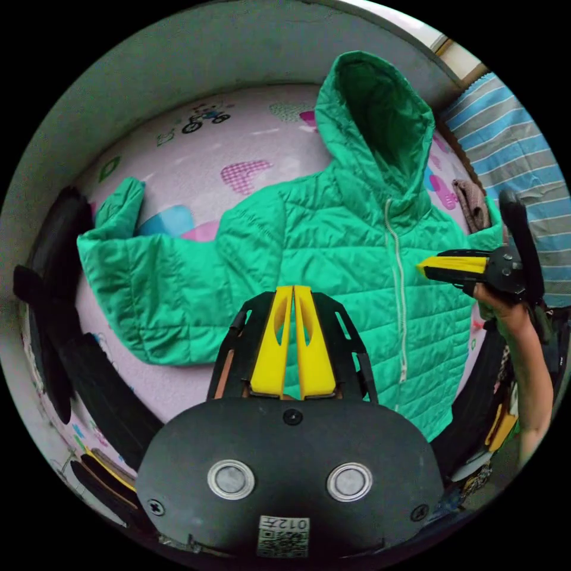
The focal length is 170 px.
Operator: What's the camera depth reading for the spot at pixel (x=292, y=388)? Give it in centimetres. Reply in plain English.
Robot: The camera is 20.1 centimeters from the spot at pixel (x=292, y=388).
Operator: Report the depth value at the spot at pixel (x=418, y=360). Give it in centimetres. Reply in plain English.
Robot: 23.3 centimeters.
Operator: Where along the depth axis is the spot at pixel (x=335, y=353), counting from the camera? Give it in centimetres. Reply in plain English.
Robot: 7.5 centimeters.
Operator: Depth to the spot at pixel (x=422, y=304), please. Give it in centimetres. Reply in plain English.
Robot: The spot at pixel (x=422, y=304) sits about 23.7 centimeters away.
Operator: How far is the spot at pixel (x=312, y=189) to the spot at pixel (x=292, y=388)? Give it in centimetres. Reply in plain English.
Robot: About 28.2 centimeters, straight-line.
